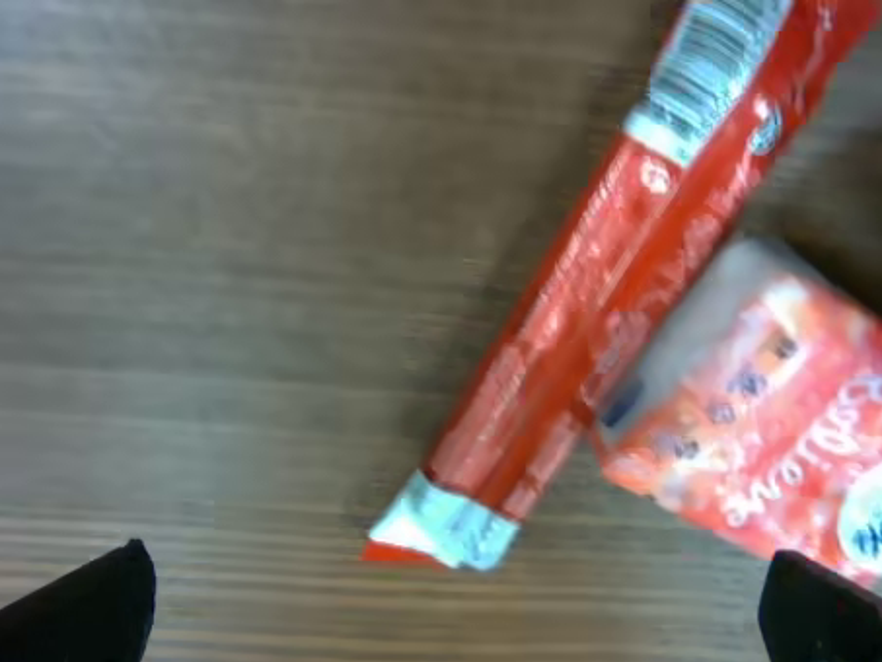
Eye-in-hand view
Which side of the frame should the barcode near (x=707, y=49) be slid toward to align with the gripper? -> left
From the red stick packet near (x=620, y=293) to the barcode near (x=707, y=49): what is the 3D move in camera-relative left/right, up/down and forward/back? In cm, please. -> right 1.1 / up 4.0 / back 1.6
